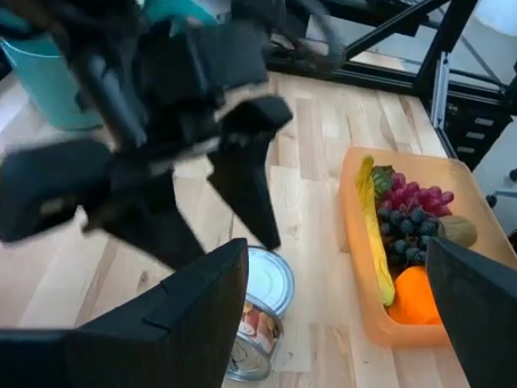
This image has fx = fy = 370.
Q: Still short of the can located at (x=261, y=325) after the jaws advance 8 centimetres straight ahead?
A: yes
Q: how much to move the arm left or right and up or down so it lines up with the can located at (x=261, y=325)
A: 4.6 centimetres to the left / 14.6 centimetres down
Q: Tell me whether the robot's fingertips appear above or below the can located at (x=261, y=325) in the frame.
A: above
